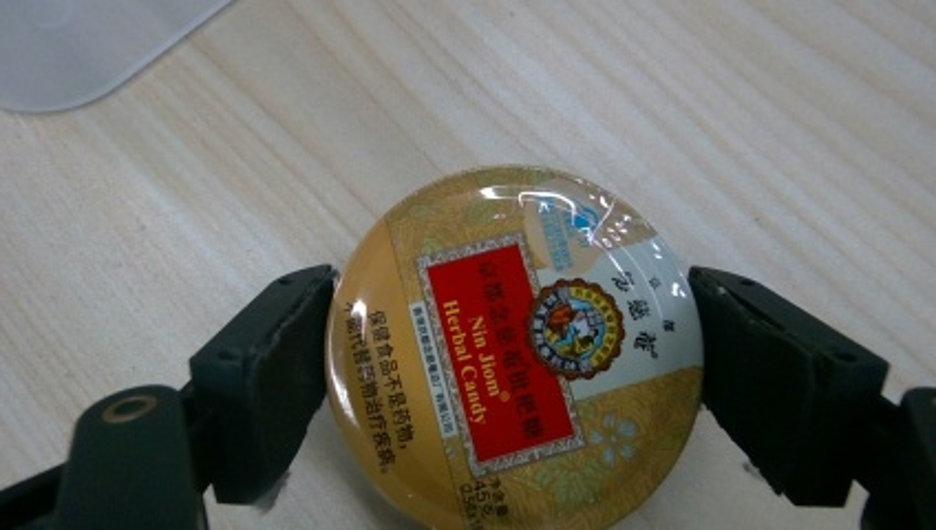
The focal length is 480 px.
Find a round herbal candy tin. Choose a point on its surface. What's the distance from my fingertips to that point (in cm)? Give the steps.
Where the fingertips would meet: at (505, 292), depth ≈ 11.2 cm
Round herbal candy tin: at (515, 334), depth ≈ 7.9 cm
Forward = object depth − fingertip depth = 7.9 − 11.2 = -3.3 cm
Right of the fingertips ≈ -0.1 cm
Down from the fingertips ≈ 0.5 cm
Straight-line distance = √(forward² + right² + down²) = √((-3.3)² + (-0.1)² + 0.5²) = 3.3 cm
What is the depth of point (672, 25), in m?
0.12
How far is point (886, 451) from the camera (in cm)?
6.0
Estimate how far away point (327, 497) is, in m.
0.10
